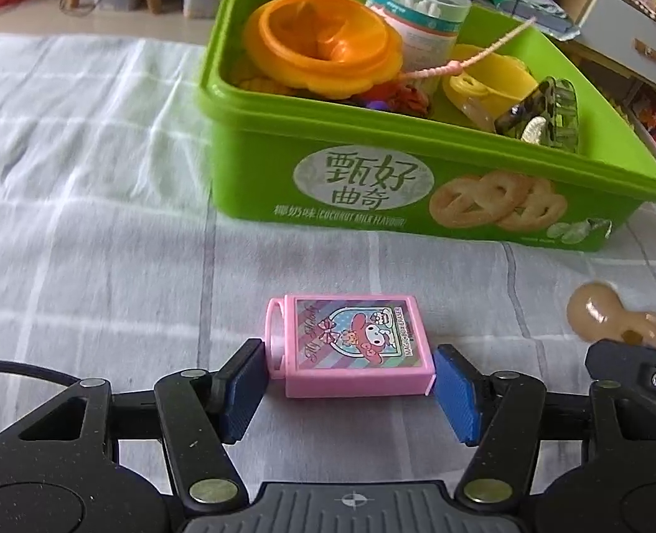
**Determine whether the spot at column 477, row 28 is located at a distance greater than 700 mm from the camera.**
No.

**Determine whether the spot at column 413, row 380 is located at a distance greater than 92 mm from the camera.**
Yes.

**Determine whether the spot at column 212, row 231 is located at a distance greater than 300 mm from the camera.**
No.

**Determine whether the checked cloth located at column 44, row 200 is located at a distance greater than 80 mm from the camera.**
Yes.

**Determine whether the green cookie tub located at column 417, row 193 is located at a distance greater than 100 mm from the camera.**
Yes.

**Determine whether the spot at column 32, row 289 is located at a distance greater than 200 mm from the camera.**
No.

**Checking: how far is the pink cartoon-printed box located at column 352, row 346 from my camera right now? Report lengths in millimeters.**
152 mm.

